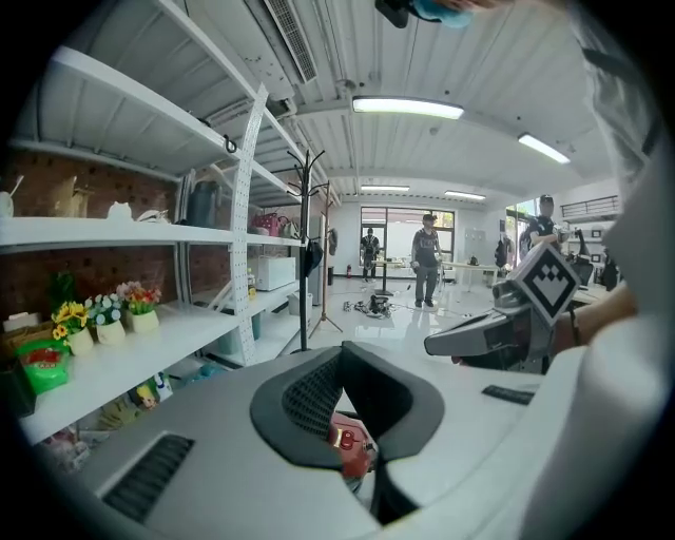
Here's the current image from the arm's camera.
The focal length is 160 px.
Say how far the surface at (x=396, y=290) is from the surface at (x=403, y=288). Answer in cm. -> About 36.6cm, straight-line.
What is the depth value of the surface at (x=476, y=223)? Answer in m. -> Close to 4.601m.
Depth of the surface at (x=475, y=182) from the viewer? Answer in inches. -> 115.3in, roughly.
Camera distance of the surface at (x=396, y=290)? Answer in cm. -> About 382.7cm from the camera.
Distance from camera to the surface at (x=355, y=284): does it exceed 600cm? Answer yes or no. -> No
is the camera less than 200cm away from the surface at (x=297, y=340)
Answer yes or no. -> Yes
